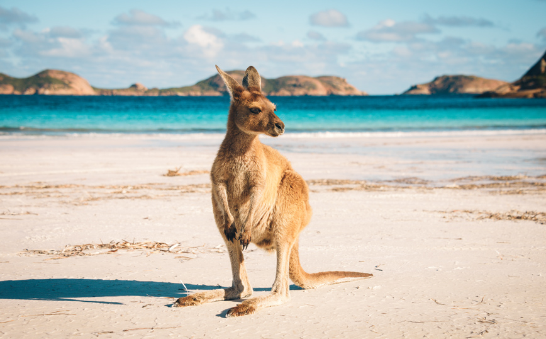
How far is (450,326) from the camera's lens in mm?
2535

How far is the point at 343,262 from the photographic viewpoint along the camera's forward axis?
149 inches

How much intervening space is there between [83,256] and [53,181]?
437 cm

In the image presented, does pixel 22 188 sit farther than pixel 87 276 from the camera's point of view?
Yes

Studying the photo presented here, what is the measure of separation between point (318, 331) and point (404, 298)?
79cm

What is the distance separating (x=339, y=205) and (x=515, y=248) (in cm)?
229

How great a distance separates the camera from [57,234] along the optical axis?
14.6 feet

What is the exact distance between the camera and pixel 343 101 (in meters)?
73.6

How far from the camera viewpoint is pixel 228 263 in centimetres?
379

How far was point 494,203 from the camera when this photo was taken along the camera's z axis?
604 centimetres

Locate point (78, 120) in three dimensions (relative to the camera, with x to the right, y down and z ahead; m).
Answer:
(-12.24, -3.07, 28.86)

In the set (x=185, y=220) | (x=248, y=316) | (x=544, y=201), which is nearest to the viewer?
(x=248, y=316)

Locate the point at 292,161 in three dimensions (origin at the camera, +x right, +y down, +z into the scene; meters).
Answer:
(0.47, -0.19, 10.85)

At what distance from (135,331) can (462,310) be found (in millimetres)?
1907

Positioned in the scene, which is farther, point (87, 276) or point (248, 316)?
point (87, 276)

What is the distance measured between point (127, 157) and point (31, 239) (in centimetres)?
709

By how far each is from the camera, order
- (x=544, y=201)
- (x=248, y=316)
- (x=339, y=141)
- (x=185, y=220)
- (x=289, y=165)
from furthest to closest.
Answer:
(x=339, y=141), (x=544, y=201), (x=185, y=220), (x=289, y=165), (x=248, y=316)

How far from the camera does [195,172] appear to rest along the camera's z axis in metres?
8.71

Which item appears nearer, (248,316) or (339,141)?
(248,316)

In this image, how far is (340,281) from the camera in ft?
10.8

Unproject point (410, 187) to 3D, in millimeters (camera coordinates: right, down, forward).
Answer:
(2198, 287, 7320)

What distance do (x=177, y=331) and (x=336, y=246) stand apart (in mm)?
2058

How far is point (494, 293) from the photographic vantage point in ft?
10.0
